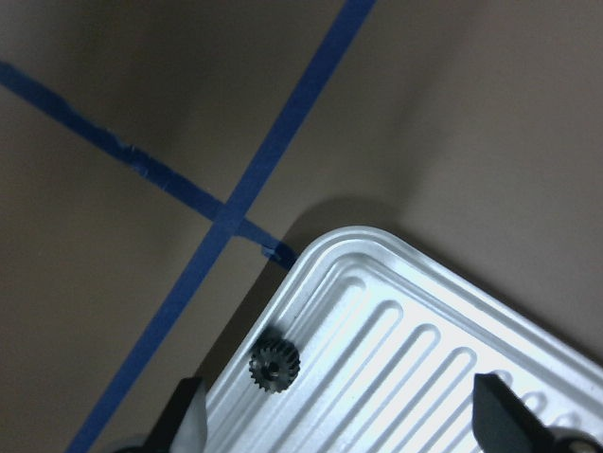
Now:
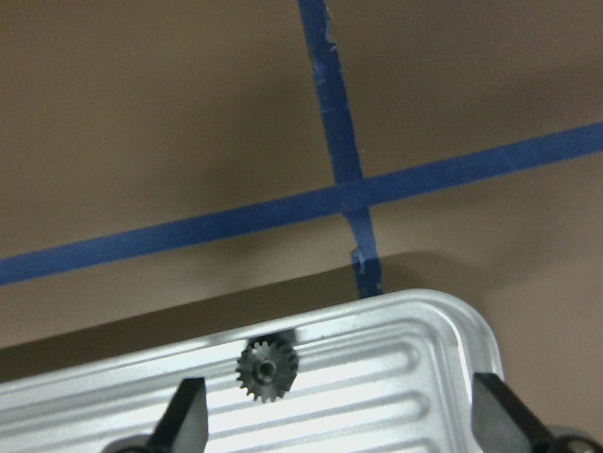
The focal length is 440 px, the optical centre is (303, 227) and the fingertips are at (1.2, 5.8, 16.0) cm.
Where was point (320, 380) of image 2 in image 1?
[317, 347]
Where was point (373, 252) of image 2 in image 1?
[274, 241]
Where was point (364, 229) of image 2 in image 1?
[256, 232]
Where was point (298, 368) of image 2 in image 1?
[297, 350]
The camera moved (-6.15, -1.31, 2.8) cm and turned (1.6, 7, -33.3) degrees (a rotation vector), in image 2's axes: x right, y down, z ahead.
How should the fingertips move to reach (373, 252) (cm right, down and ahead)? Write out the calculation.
In image 1: (274, 241)
Lens distortion: small
Without the rotation = (274, 241) rotated by (-1.6, -7, 33.3) degrees = (216, 219)
Disparity in x = 216 - 373 = -157 px
Pixels from centre = 216 - 303 = -87 px
Depth = (focal length * move right - pixels from centre * move ahead) / disparity = (440 * (-6.15) - (-87) * 2.8) / (-157) = (-2706 - (-243.6)) / (-157) = -2462.4 / (-157) = 15.7 cm
Right of the camera = (x - centre x) * depth / focal length = (373 - 303) * 15.7 / 440 = 2.5 cm
Down from the camera = (y - centre y) * depth / focal length = (252 - 227) * 15.7 / 440 = 0.9 cm
Offset = (right, down, depth) - fingertips = (2.5, 0.9, 15.7) - (1.2, 5.8, 16.0) = (1.3, -4.9, -0.3) cm
Would the fingertips close on that exact spot? no
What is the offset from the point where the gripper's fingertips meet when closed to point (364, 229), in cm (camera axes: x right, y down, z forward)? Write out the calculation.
In image 1: (256, 232)
Lens distortion: small
Without the rotation = (256, 232) rotated by (-1.6, -7, 33.3) degrees = (205, 201)
Disparity in x = 205 - 364 = -159 px
Pixels from centre = 205 - 303 = -98 px
Depth = (focal length * move right - pixels from centre * move ahead) / disparity = (440 * (-6.15) - (-98) * 2.8) / (-159) = (-2706 - (-274.4)) / (-159) = -2431.6 / (-159) = 15.3 cm
Right of the camera = (x - centre x) * depth / focal length = (364 - 303) * 15.3 / 440 = 2.1 cm
Down from the camera = (y - centre y) * depth / focal length = (229 - 227) * 15.3 / 440 = 0.1 cm
Offset = (right, down, depth) - fingertips = (2.1, 0.1, 15.3) - (1.2, 5.8, 16.0) = (0.9, -5.7, -0.7) cm
Would the fingertips close on that exact spot? no
